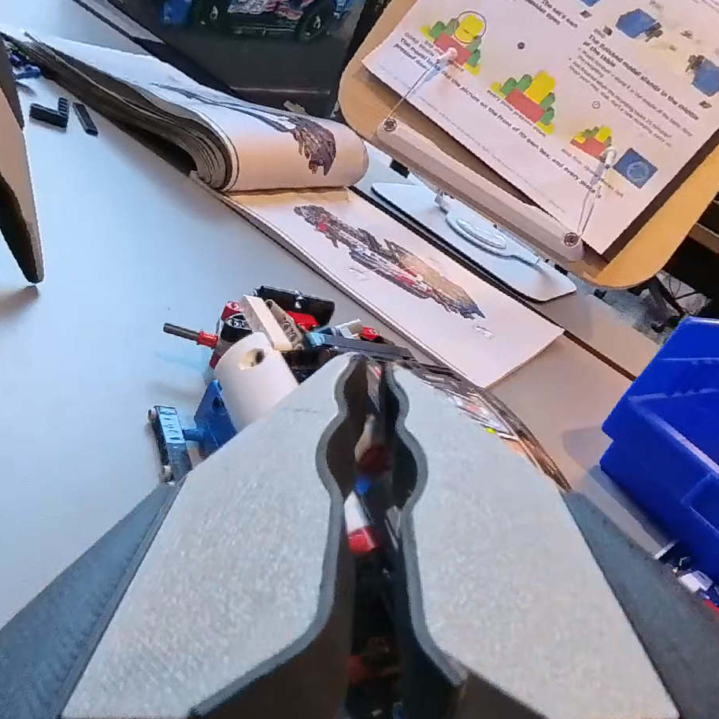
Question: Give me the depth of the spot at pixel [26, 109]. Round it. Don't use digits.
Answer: Forty-six centimetres

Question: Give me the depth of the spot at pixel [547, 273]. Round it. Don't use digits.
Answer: Seventy-two centimetres

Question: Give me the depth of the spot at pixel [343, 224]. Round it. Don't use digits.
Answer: Fifty-three centimetres

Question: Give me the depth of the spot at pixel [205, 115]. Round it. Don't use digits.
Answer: Forty-seven centimetres

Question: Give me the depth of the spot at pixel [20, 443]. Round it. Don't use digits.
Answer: Twenty-two centimetres

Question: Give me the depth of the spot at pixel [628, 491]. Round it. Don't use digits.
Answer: Thirty-seven centimetres

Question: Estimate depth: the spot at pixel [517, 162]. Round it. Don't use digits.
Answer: Fifty-eight centimetres

